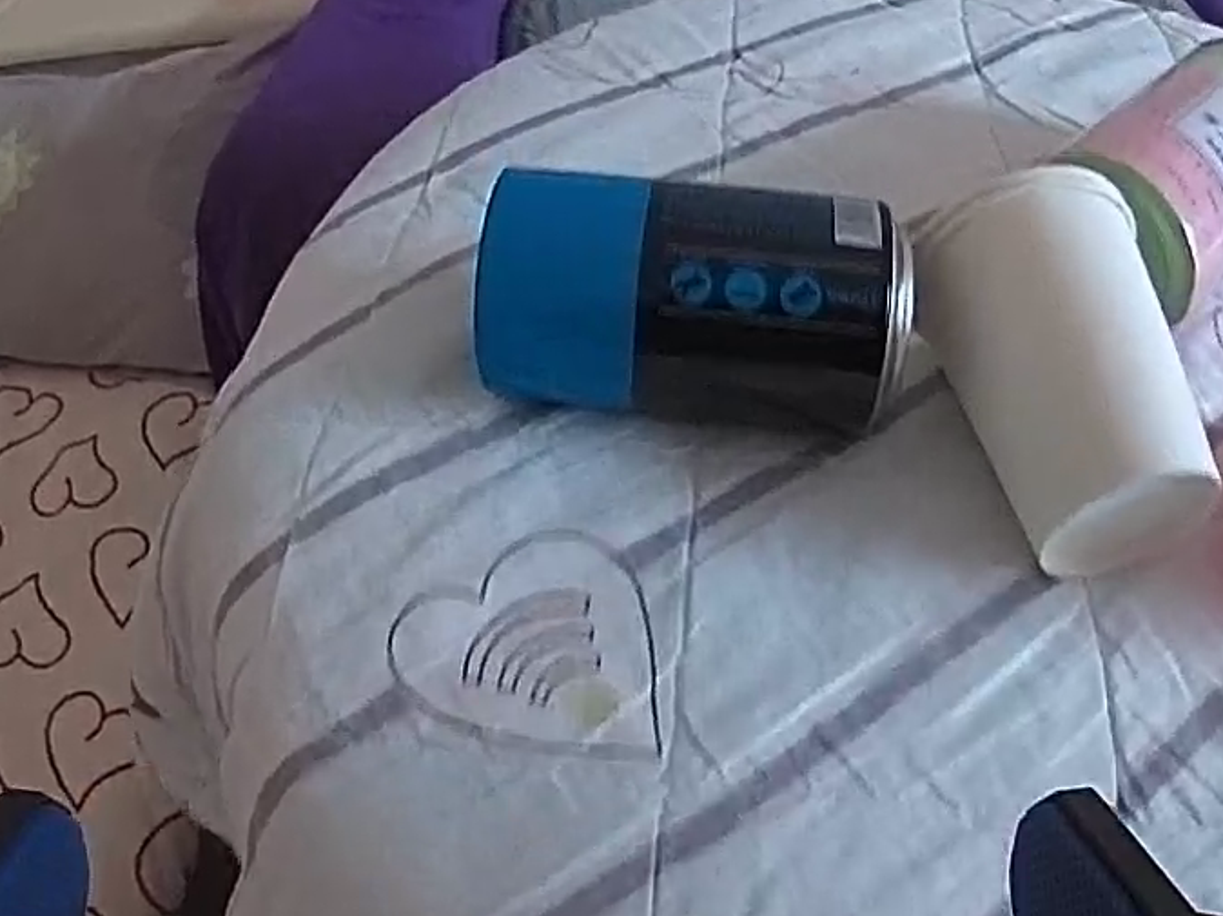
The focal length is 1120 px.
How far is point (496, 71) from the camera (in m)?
0.454
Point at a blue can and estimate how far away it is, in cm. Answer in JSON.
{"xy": [621, 294], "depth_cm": 27.4}
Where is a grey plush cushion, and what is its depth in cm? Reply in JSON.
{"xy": [17, 213], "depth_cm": 95.0}
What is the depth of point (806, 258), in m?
0.268
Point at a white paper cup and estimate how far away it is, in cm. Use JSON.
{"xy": [1044, 320], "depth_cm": 25.7}
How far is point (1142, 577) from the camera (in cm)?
26.6
